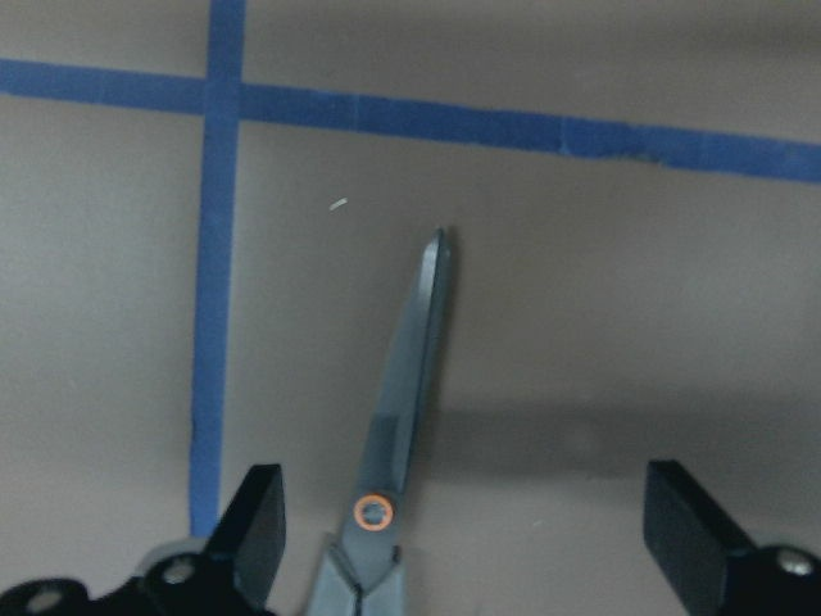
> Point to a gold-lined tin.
This image doesn't seem to have a gold-lined tin in it.
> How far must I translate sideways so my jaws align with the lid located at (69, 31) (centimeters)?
This photo doesn't show any lid.
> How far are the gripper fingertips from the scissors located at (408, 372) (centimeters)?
4.3 centimeters
